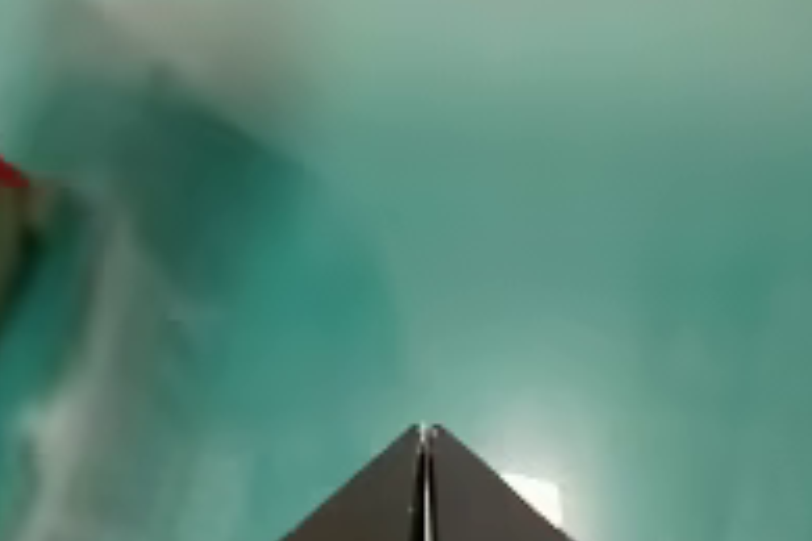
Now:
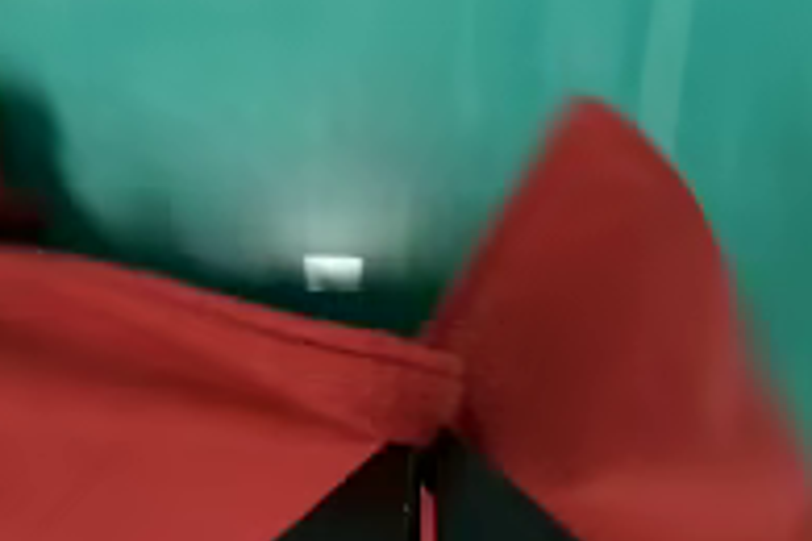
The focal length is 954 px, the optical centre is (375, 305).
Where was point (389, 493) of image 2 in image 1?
on the gripper
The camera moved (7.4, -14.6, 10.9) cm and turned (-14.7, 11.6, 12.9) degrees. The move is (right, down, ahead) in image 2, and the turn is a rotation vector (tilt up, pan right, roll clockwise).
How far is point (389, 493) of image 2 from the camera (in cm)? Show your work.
Match in image 1: it moves with the camera, so can't triangulate
Depth ≈ 13.6 cm
